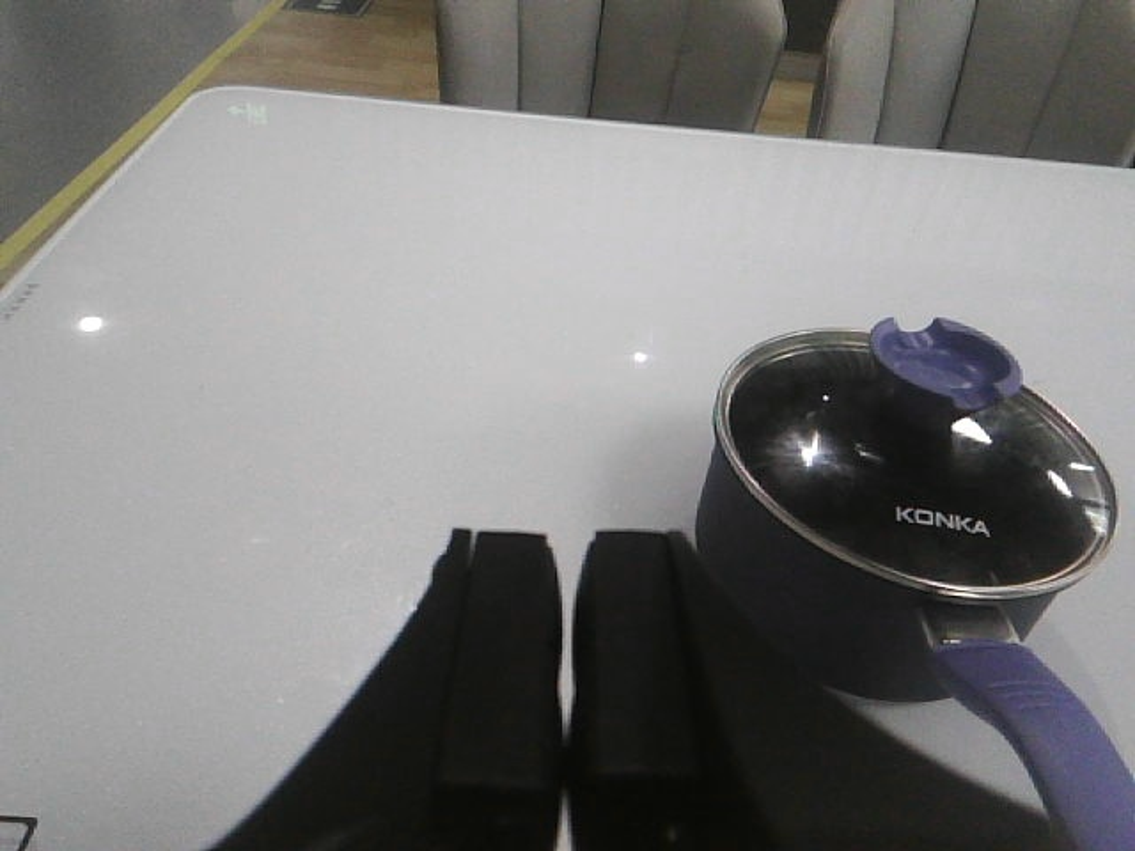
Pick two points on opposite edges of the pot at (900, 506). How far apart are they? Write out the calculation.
Real span ≈ 16.1 cm
Edge pixels: (874, 697), (1058, 412)
Span in pixels = sqrt((1058 - 874)^2 + (697 - 412)^2) = 339 px
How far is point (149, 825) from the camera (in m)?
0.321
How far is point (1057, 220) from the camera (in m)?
0.798
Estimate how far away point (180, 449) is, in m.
0.472
